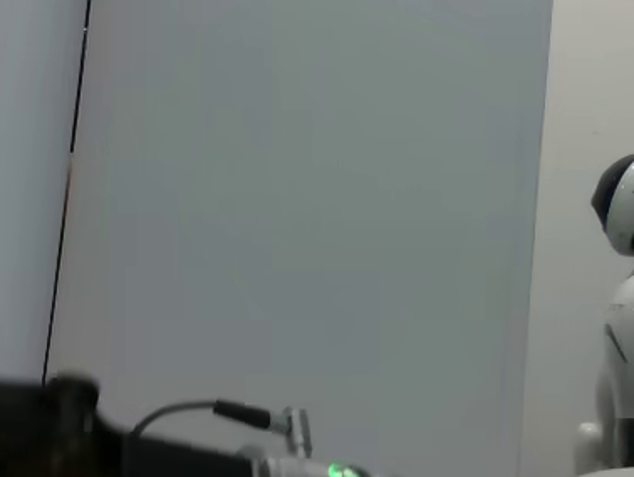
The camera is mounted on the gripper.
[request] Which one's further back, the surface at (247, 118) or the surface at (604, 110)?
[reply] The surface at (604, 110) sits farther back.
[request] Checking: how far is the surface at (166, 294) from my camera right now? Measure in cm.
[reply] 84.0cm or so.
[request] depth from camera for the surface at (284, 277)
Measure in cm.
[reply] 82.7cm from the camera.
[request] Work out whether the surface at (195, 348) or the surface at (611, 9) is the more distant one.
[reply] the surface at (611, 9)
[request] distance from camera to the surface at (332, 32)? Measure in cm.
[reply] I'd say 83.3cm.
